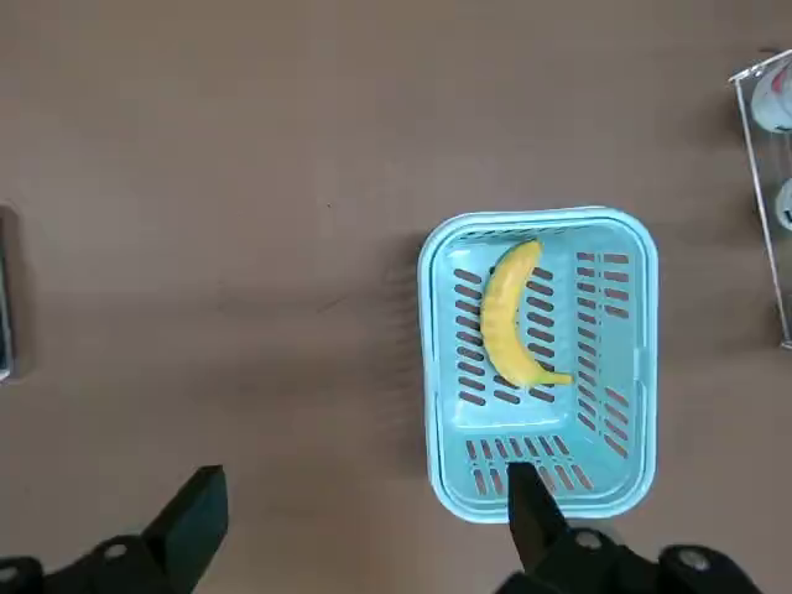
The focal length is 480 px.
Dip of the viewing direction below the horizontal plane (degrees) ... 83°
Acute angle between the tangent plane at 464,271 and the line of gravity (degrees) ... 86°
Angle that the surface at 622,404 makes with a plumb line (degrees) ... 4°
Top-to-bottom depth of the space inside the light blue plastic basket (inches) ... 5.8 inches
